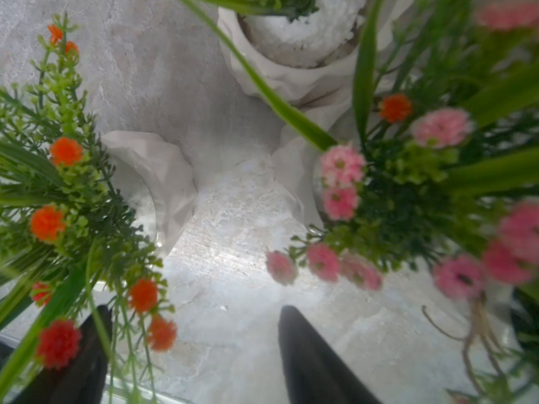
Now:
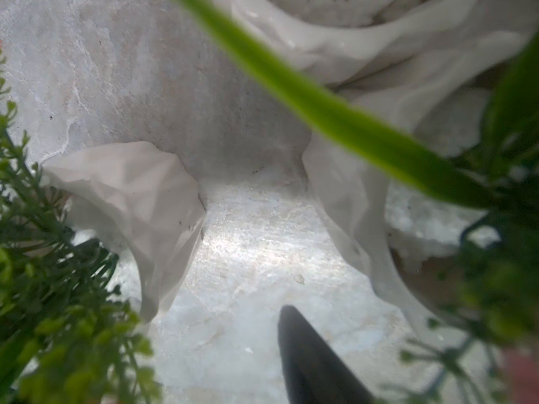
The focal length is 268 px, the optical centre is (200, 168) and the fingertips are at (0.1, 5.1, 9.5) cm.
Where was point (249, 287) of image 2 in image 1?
[227, 254]
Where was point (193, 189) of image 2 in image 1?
[190, 173]
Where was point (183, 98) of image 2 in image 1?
[187, 103]
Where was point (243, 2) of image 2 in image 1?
[239, 45]
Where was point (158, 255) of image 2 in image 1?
[168, 205]
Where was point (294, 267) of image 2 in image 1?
[262, 239]
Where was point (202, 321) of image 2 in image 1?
[187, 283]
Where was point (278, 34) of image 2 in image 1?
[257, 67]
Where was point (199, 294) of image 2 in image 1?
[186, 260]
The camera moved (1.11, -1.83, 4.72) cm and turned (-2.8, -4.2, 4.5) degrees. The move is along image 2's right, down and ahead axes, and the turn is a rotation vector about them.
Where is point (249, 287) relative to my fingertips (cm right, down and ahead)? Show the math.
Same point in image 1: (227, 254)
Lens distortion: small
Corrected for the turn = (227, 254) rotated by (2.8, 4.2, -4.5) degrees = (253, 237)
Parallax in y = 237 - 287 = -50 px
Pixels from centre = 237 - 168 = 69 px
Depth = (focal length * move down - pixels from centre * move ahead) / parallax = (268 * (-1.83) - 69 * 4.72) / (-50) = (-490.44 - 325.68) / (-50) = -816.12 / (-50) = 16.3 cm
Right of the camera ≈ 3.0 cm
Down from the camera ≈ 6.7 cm
Offset = (right, down, depth) - fingertips = (3.0, 6.7, 16.3) - (0.1, 5.1, 9.5) = (2.9, 1.6, 6.8) cm
Between the fingers? no
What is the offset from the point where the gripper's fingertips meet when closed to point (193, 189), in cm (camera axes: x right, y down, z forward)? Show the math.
Same point in image 1: (190, 173)
Lens distortion: small
Corrected for the turn = (190, 173) rotated by (2.8, 4.2, -4.5) degrees = (210, 160)
Parallax in y = 160 - 189 = -29 px
Pixels from centre = 160 - 168 = -8 px
Depth = (focal length * move down - pixels from centre * move ahead) / parallax = (268 * (-1.83) - (-8) * 4.72) / (-29) = (-490.44 - (-37.76)) / (-29) = -452.68 / (-29) = 15.6 cm
Right of the camera = (x - centre x) * depth / focal length = (193 - 200) * 15.6 / 268 = -0.4 cm
Down from the camera = (y - centre y) * depth / focal length = (189 - 168) * 15.6 / 268 = 1.2 cm
Offset = (right, down, depth) - fingertips = (-0.4, 1.2, 15.6) - (0.1, 5.1, 9.5) = (-0.5, -3.9, 6.1) cm
Between the fingers? no
